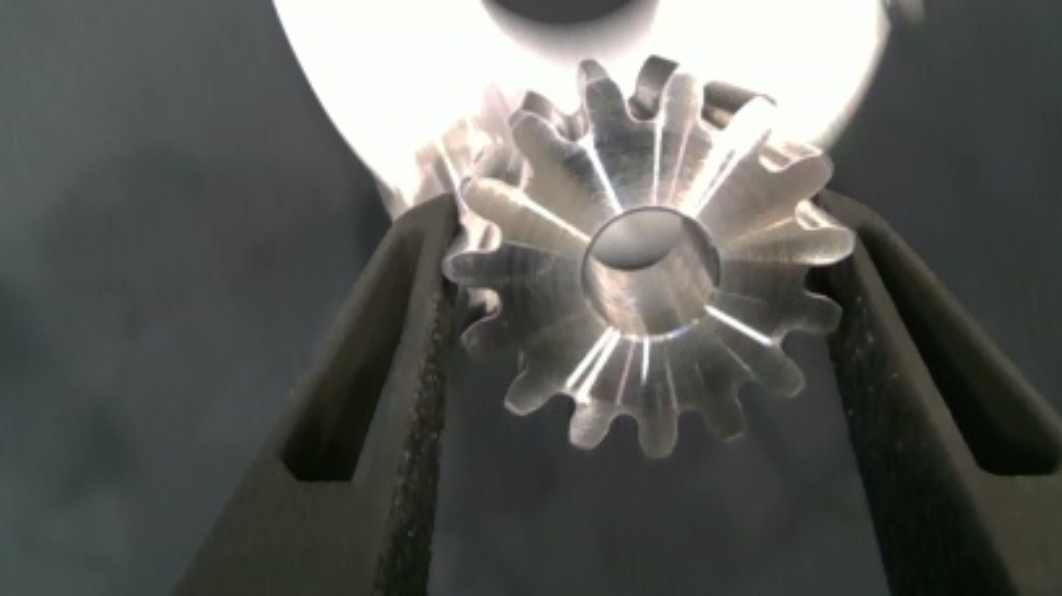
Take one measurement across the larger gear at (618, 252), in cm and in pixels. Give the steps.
Actual size: about 4.8 cm
Endpoints: (461, 195), (827, 329)
Apparent size = sqrt((827 - 461)^2 + (329 - 195)^2) = 390 px
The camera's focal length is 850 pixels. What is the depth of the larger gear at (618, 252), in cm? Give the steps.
Depth = focal length * actual size / apparent size = 850 * 4.8 / 390 = 10.5 cm
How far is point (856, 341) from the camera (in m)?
0.100
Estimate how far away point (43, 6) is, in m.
0.202
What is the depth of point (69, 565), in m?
0.246
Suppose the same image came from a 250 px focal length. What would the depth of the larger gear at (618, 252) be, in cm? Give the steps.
Depth = focal length * actual size / apparent size = 250 * 4.8 / 390 = 3.1 cm
